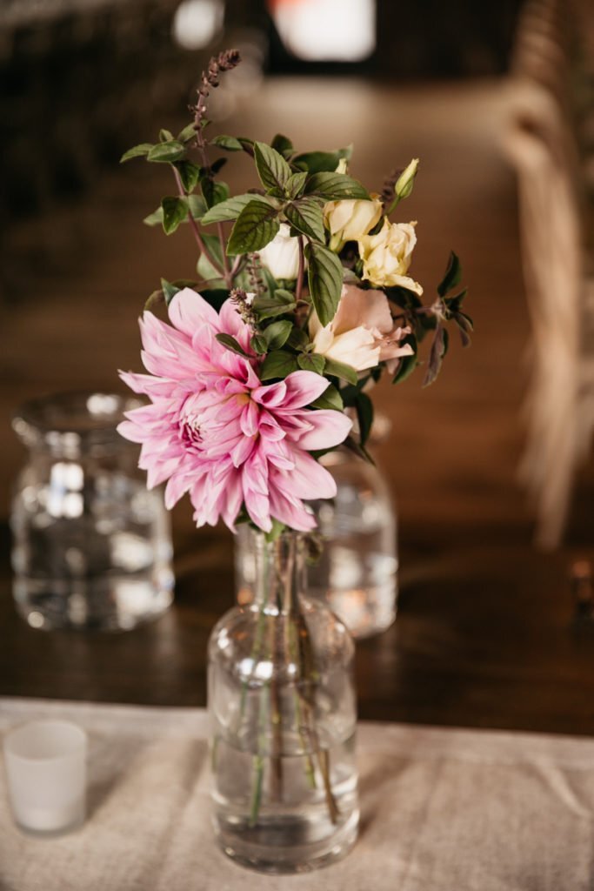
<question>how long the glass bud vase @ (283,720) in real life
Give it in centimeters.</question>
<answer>About 15.5cm.</answer>
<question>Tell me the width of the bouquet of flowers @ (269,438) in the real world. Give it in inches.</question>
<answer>I'd estimate 5.1in.</answer>
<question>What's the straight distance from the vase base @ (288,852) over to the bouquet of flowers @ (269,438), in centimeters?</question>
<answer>Approximately 21.6cm.</answer>
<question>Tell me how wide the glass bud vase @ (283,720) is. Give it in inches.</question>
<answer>Approximately 2.7in.</answer>
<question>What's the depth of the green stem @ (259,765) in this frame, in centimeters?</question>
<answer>The depth is 86.0cm.</answer>
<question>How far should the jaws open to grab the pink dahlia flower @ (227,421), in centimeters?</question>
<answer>11.3cm, roughly.</answer>
